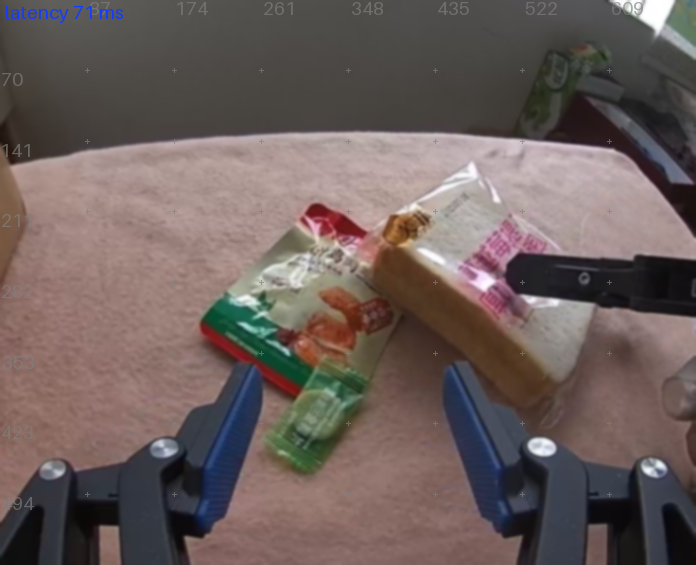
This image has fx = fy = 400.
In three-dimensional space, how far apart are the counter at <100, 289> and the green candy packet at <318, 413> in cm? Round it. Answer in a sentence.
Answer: Measured in 3D, the distance from the counter at <100, 289> to the green candy packet at <318, 413> is 12 cm.
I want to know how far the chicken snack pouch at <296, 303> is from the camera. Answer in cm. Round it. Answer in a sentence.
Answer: Seen from the camera, the chicken snack pouch at <296, 303> lies at a depth of 18 cm.
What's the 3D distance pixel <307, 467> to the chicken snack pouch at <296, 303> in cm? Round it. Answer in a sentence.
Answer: Measured point to point, pixel <307, 467> and the chicken snack pouch at <296, 303> are 7 cm apart.
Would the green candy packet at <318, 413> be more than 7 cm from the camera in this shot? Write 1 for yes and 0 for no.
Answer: 1
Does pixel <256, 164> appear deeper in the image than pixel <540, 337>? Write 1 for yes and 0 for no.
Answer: 1
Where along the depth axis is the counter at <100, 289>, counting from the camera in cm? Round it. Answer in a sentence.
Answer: The depth of the counter at <100, 289> is 17 cm.
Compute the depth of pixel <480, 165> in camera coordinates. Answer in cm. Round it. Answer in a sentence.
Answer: The camera is separated from pixel <480, 165> by 29 cm.
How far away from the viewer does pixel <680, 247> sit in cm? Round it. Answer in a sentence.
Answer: Seen from the camera, pixel <680, 247> lies at a depth of 29 cm.
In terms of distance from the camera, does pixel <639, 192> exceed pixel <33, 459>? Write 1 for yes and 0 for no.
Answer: 1
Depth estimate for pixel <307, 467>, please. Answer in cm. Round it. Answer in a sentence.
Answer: Judging by eye, pixel <307, 467> is 14 cm from the camera.
